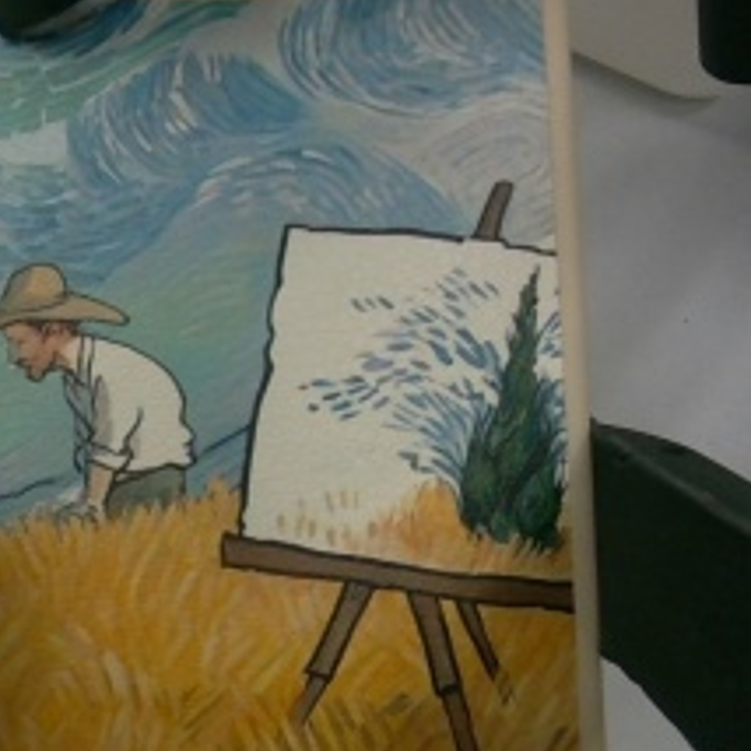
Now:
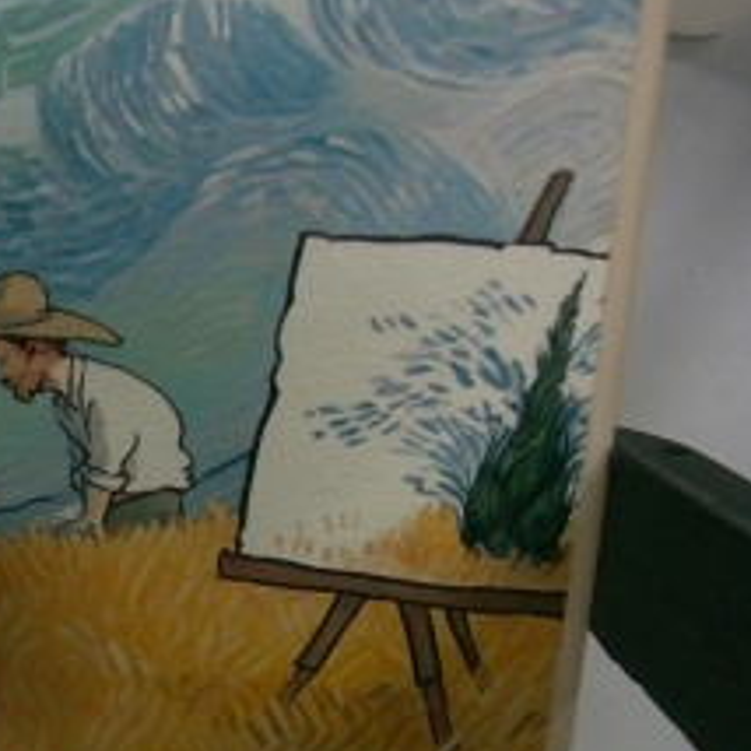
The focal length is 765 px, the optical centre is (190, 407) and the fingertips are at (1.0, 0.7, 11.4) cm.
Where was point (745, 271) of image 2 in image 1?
[740, 317]
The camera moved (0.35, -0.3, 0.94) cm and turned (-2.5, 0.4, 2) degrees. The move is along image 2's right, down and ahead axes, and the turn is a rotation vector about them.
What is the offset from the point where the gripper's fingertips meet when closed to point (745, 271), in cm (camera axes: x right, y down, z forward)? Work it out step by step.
Match in image 1: (740, 317)
Lens distortion: small
Corrected for the turn = (740, 317) rotated by (2.5, -0.4, -2) degrees = (731, 264)
Disparity in x = 731 - 745 = -14 px
Pixels from centre = 731 - 190 = 541 px
Depth = (focal length * move right - pixels from centre * move ahead) / disparity = (765 * 0.35 - 541 * 0.94) / (-14) = (267.75 - 508.54) / (-14) = -240.79 / (-14) = 17.2 cm
Right of the camera ~ 12.7 cm
Down from the camera ~ -3.1 cm
Offset = (right, down, depth) - fingertips = (12.7, -3.1, 17.2) - (1.0, 0.7, 11.4) = (11.7, -3.8, 5.8) cm
Would closing now pinch that exact spot? no
